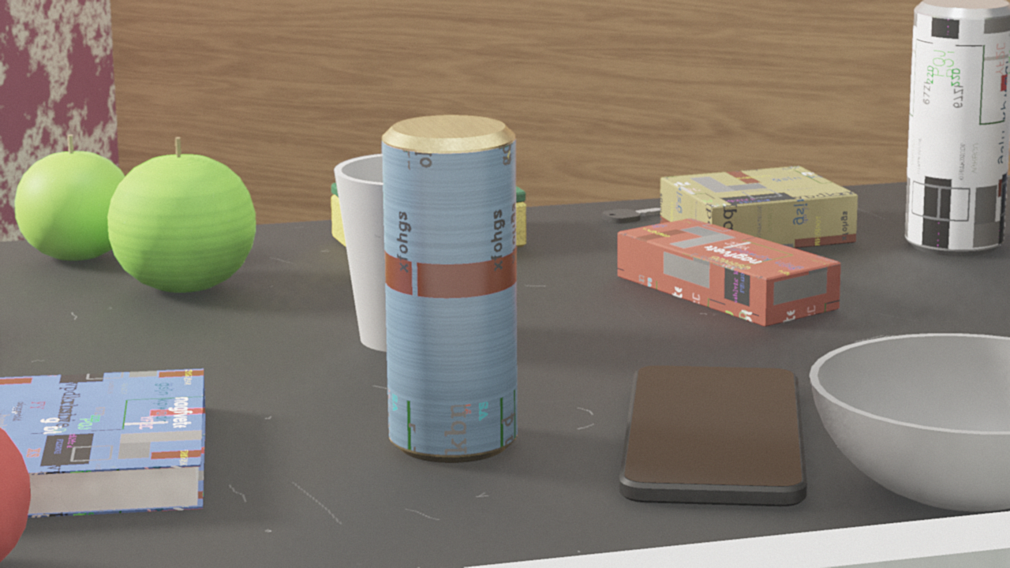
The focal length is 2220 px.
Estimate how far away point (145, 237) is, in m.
1.11
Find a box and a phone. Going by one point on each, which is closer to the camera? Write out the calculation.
Box: pixel (729, 271), depth ≈ 109.1 cm
Phone: pixel (714, 437), depth ≈ 90.2 cm
Comparison: 90.2 < 109.1
Closer: phone
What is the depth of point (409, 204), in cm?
87.1
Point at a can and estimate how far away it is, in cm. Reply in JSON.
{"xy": [959, 127], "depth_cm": 117.6}
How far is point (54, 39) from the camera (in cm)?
492.8
